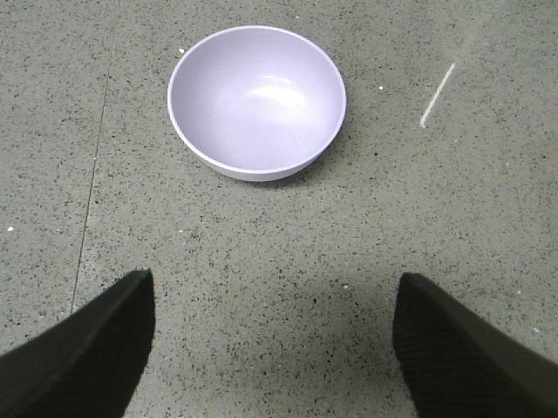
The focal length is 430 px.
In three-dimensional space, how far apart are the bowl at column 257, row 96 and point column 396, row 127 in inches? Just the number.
5
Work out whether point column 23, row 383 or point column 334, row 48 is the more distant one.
point column 334, row 48
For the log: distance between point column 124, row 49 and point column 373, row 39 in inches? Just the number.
9
